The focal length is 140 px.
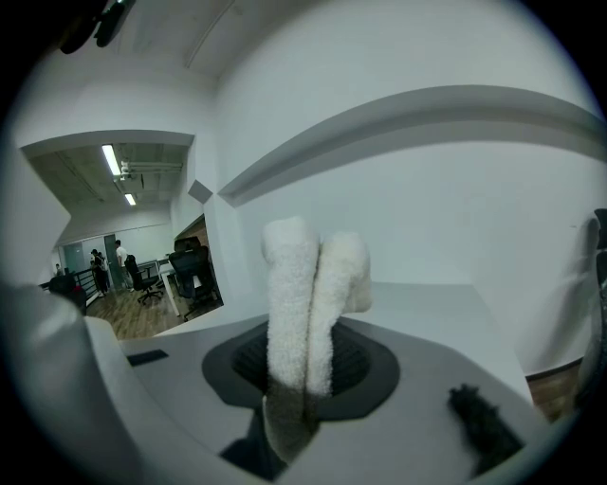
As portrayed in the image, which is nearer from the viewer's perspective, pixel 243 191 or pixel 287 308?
pixel 287 308

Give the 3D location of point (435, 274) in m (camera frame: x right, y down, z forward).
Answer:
(0.552, 0.130, 0.477)

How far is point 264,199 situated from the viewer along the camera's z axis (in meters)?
1.014

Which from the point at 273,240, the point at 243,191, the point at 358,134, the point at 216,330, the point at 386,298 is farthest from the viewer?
the point at 243,191

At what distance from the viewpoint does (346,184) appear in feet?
2.113

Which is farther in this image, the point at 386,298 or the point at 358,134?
the point at 358,134

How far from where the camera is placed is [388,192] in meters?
0.543

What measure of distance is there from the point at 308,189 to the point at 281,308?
77.8cm

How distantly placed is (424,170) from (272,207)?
0.883m

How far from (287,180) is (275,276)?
34.44 inches

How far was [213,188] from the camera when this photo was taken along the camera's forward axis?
114.0 centimetres

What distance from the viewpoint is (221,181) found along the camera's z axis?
1083mm

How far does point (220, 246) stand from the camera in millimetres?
1214

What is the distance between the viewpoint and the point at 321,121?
48.8 cm

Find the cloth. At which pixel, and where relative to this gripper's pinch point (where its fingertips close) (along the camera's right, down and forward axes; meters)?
[303, 312], offset (0.006, -0.015, -0.032)

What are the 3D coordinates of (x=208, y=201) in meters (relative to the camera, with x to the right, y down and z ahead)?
(-0.981, -0.430, 1.267)

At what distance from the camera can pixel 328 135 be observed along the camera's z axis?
59.8cm

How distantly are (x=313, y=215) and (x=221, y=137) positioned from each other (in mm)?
1155
